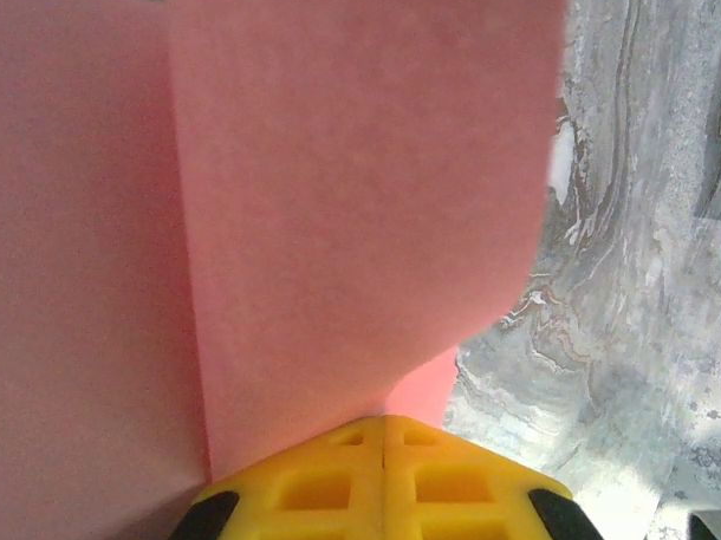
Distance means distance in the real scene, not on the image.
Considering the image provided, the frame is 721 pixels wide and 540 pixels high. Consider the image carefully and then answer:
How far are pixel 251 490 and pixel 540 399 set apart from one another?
0.120 m

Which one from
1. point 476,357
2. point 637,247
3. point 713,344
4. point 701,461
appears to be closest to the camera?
point 476,357

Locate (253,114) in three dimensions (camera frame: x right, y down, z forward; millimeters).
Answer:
(-12, -18, 53)

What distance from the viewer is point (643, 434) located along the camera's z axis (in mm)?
326

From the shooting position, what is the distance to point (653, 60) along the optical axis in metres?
0.136

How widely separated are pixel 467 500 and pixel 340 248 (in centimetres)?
4.4

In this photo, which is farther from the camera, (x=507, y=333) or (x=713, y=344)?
(x=713, y=344)

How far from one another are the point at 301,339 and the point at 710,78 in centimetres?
20.9

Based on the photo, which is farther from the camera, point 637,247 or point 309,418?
point 637,247

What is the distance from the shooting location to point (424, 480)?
0.233 feet

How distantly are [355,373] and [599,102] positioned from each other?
9.8 cm

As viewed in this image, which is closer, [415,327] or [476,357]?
[415,327]

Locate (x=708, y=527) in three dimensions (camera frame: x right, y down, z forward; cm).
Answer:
(10.2, 7.6, 13.2)

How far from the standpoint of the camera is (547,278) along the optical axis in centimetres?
12.9

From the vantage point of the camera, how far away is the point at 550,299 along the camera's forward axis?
13.5 centimetres

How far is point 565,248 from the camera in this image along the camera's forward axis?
5.19 inches

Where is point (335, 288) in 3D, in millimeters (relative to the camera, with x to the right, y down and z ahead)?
(-4, 3, 69)

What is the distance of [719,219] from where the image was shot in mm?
286

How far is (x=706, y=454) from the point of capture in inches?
23.18

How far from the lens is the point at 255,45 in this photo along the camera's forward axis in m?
0.050

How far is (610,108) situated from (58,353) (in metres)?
0.137

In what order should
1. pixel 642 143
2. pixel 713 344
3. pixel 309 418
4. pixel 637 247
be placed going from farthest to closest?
1. pixel 713 344
2. pixel 637 247
3. pixel 642 143
4. pixel 309 418

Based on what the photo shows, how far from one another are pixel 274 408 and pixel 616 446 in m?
0.271
